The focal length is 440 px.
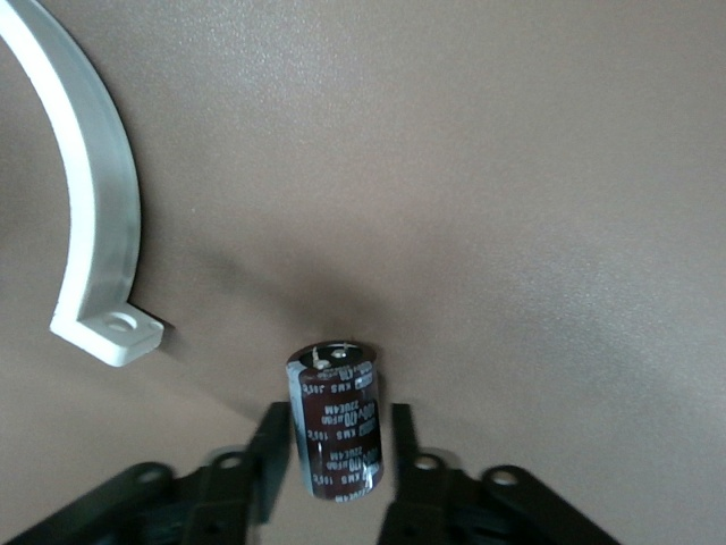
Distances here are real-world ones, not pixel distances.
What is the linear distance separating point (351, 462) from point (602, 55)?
0.150 metres

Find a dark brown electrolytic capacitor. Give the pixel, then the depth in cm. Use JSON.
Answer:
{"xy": [337, 421], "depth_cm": 13.3}

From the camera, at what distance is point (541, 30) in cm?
13.5

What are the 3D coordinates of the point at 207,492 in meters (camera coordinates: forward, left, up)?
(0.101, 0.037, -0.050)

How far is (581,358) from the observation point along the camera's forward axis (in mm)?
162

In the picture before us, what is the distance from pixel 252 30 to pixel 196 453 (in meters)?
0.152

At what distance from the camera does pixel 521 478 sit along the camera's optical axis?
0.108 metres

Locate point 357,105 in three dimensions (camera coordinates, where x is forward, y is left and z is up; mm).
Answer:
(140, 3, 55)

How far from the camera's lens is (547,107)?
0.141m

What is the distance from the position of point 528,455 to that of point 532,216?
9.4 centimetres

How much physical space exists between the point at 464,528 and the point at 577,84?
0.134 meters

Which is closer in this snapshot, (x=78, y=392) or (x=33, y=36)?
(x=33, y=36)

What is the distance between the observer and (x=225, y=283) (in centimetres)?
15.4

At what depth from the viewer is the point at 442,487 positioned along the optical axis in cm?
10.7

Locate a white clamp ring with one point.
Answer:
(98, 217)

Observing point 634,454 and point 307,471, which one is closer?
point 307,471

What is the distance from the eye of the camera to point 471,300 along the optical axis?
15.6cm

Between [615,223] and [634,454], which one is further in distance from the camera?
[634,454]

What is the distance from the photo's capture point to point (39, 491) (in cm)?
17.4
